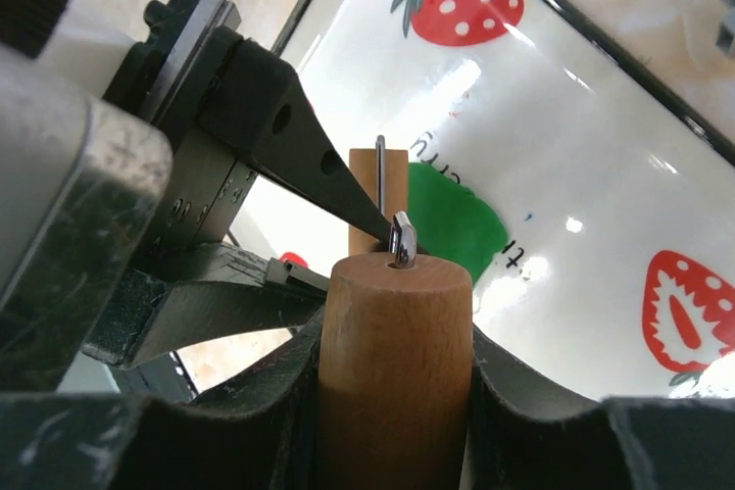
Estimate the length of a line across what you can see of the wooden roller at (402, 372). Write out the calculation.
Physical size ≈ 3.0 cm
Edge pixels: (320, 370), (470, 374)
Apparent size = sqrt((470 - 320)^2 + (374 - 370)^2) = 150 px
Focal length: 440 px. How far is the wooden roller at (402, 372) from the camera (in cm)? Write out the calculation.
Distance = focal length * physical size / apparent size = 440 * 3.0 / 150 = 8.8 cm
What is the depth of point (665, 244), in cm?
20.5
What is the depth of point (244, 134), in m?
0.092
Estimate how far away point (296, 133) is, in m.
0.108
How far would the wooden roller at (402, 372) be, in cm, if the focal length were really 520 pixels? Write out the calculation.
Distance = focal length * physical size / apparent size = 520 * 3.0 / 150 = 10.4 cm
